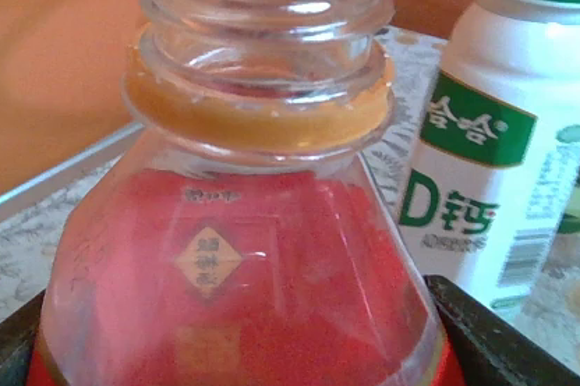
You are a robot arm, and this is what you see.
**From end to end, how long is the dark-green label at [469, 124]?**
35 mm

**how wide is the dark-green label at [469, 124], more than 10 mm? (Y/N)**
Y

**I need to know which is nearer the camera, the red bottle or the dark-green label at [469, 124].**
the red bottle

